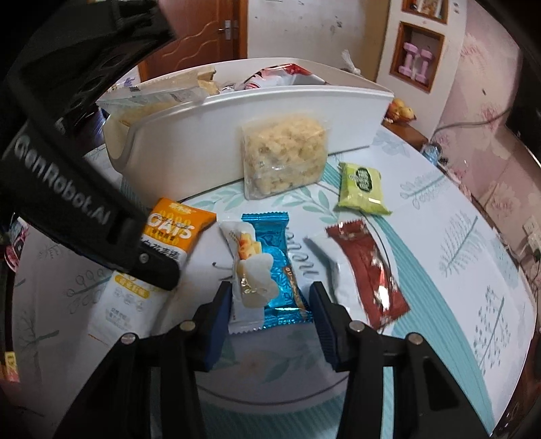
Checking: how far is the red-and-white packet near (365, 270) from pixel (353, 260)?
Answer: approx. 0.011 m
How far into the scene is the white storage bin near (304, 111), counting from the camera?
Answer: approx. 0.154 m
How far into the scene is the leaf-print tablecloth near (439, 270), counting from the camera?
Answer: approx. 0.139 m
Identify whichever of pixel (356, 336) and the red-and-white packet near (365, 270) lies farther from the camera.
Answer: the red-and-white packet near (365, 270)
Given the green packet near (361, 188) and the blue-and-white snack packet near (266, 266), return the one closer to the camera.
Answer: the blue-and-white snack packet
